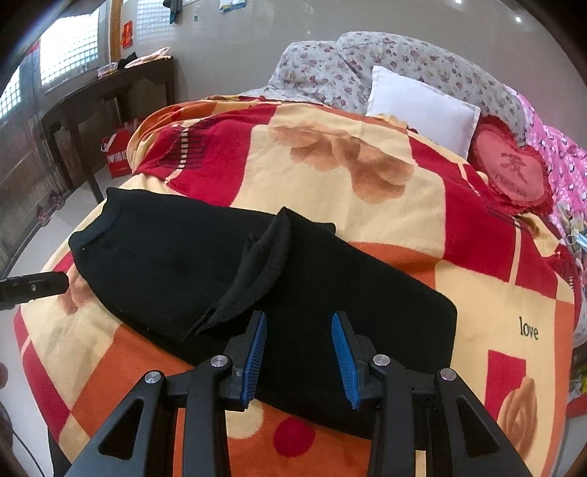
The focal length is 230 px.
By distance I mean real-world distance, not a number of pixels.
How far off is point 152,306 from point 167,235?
79 millimetres

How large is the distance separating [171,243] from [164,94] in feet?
5.719

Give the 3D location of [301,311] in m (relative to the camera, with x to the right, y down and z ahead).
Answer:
(0.003, 0.030, 0.131)

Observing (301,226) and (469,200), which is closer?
(301,226)

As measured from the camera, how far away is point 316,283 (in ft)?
0.447

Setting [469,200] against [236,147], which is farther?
[236,147]

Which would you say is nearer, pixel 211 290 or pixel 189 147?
pixel 211 290

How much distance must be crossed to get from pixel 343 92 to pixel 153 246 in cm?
80.6

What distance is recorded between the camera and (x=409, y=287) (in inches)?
5.93

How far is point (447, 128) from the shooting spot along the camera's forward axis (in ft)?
1.644

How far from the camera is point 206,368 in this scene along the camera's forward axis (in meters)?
0.071

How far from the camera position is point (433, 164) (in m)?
0.328

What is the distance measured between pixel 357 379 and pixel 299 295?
0.229 feet

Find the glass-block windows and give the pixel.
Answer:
[69,52]

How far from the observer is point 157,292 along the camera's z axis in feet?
0.527

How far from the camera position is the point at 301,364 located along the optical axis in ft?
0.409

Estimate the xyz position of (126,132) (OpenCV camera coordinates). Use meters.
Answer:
(-1.146, -0.871, 1.032)

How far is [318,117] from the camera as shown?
1.147 feet
